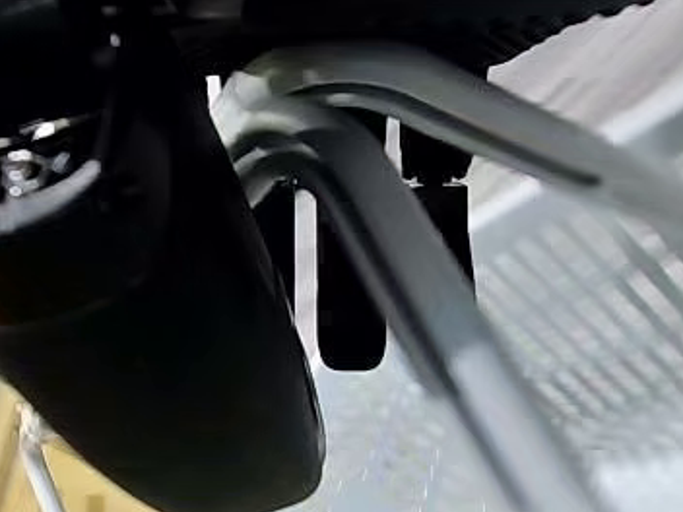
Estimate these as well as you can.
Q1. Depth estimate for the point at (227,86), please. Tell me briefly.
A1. Around 76 mm.

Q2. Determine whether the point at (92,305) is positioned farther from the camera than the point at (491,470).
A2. no

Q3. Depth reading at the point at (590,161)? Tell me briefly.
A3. I'd say 97 mm.

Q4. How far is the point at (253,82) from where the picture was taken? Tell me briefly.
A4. Looks like 74 mm.

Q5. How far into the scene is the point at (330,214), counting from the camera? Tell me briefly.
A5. Close to 78 mm.

